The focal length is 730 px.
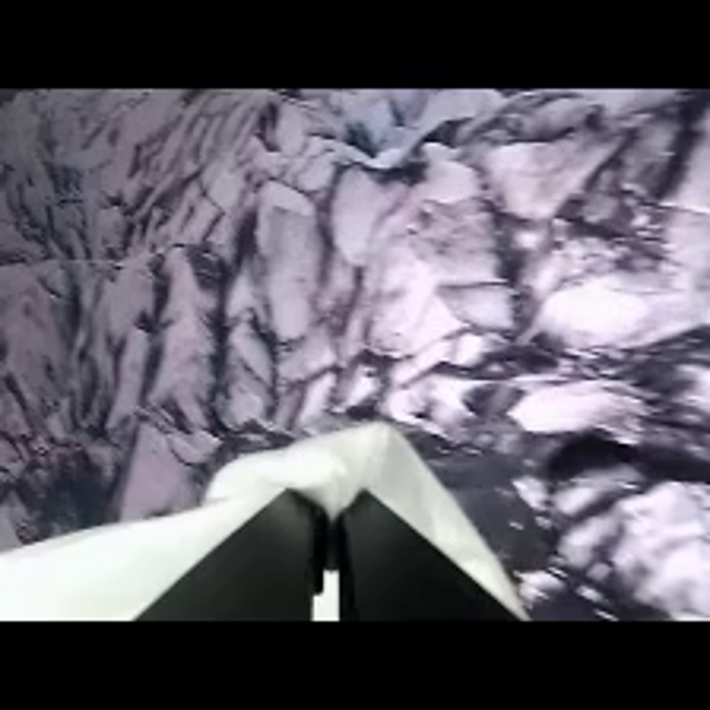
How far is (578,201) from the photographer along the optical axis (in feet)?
0.735

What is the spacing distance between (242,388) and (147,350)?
1.91 inches

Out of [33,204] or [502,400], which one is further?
[33,204]

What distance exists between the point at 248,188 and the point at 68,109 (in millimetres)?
107

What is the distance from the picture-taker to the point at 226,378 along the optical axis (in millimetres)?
277

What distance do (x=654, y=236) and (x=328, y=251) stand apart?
0.348 ft

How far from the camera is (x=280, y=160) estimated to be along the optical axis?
0.273 metres

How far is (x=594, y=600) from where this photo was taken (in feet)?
0.688

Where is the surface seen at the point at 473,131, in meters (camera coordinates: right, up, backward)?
(0.054, 0.087, -0.240)

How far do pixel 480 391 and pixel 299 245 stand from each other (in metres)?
0.087

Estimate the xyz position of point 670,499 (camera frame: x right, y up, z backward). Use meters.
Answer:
(0.100, -0.029, -0.203)

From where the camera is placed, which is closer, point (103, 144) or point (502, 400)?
point (502, 400)

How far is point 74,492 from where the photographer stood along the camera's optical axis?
30.7 centimetres

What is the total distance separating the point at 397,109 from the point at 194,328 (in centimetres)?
11.0

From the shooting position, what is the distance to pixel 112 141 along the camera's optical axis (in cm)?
31.1

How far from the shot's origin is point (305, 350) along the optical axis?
262 mm

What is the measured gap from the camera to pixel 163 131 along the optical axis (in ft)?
0.981

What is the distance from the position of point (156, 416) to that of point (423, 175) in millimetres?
136

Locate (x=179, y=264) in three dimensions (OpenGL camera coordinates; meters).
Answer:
(-0.052, 0.052, -0.291)

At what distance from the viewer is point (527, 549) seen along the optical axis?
0.220 meters
